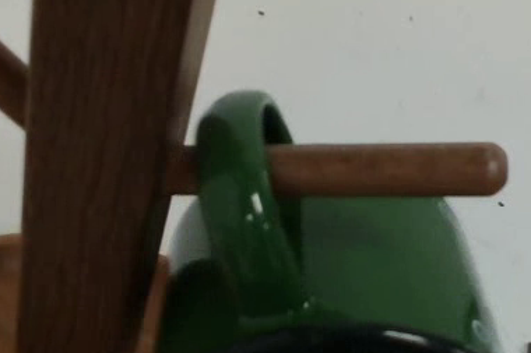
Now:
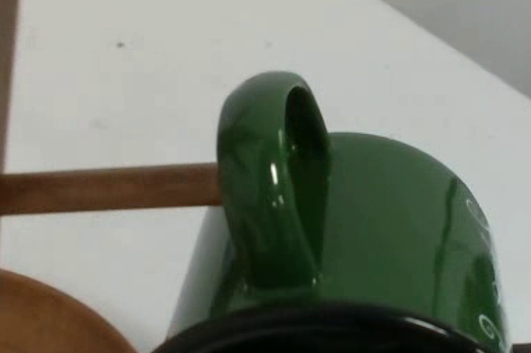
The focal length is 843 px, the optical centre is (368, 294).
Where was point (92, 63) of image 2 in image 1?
[233, 32]
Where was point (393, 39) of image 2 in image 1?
out of view
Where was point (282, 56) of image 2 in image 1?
[427, 31]
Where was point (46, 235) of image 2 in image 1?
hidden
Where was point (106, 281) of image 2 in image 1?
hidden
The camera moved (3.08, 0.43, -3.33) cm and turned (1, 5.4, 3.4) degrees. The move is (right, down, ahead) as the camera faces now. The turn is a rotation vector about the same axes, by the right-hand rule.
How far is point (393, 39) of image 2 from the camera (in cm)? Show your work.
In image 1: out of view, so can't triangulate
Depth ≈ 56.1 cm
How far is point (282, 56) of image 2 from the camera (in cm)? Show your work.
In image 1: (427, 31)
Lens distortion: small
Corrected for the turn = (427, 31) rotated by (-1, -5.4, -3.4) degrees = (332, 47)
Disparity in x = 332 - 282 = 50 px
Pixels from centre = 332 - 368 = -36 px
Depth = (focal length · move right - pixels from centre · move ahead) / disparity = (843 · 3.08 - (-36) · (-3.33)) / 50 = (2596.44 - 119.88) / 50 = 2476.56 / 50 = 49.5 cm
